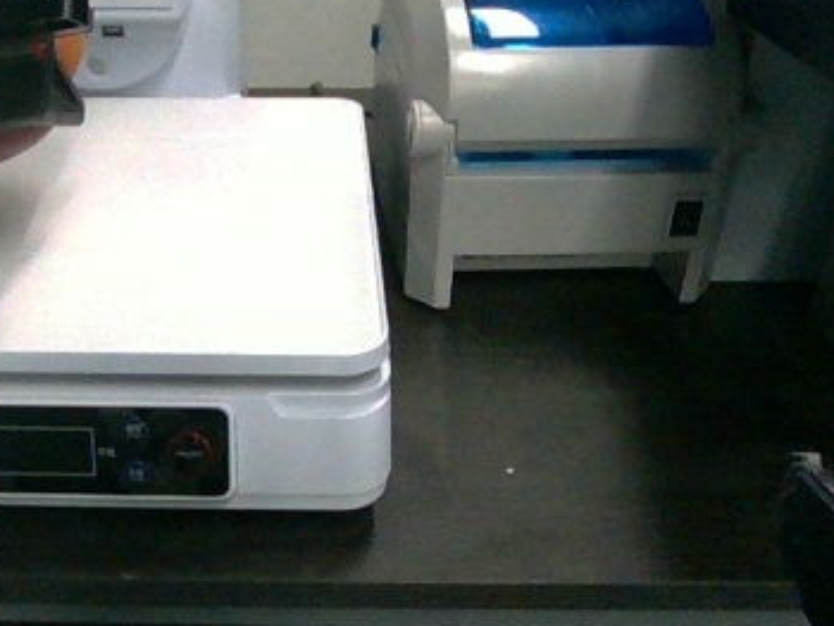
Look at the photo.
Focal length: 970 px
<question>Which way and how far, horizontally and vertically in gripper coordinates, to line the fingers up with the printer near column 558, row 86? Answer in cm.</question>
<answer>Right: 12.1 cm, down: 8.3 cm</answer>
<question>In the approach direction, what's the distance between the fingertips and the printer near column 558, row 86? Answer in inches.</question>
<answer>15.5 in</answer>
